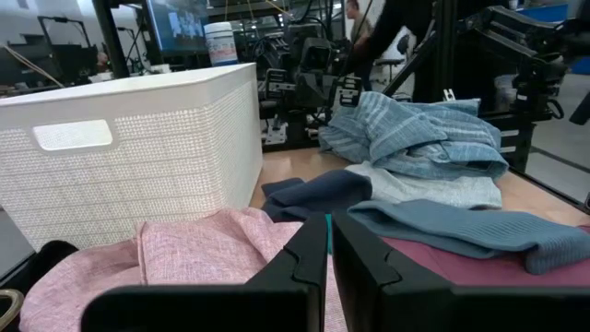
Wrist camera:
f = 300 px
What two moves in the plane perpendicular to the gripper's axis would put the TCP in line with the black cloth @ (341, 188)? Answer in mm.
right 52 / down 117

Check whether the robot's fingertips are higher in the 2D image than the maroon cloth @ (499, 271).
yes

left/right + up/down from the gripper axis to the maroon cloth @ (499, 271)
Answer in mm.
right 183 / down 133

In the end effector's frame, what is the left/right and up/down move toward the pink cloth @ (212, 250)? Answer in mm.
left 80 / down 90

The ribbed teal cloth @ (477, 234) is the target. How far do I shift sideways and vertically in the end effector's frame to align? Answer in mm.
right 174 / down 111

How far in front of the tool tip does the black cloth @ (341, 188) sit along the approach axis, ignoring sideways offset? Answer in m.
0.30

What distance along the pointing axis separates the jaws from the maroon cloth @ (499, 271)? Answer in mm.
137

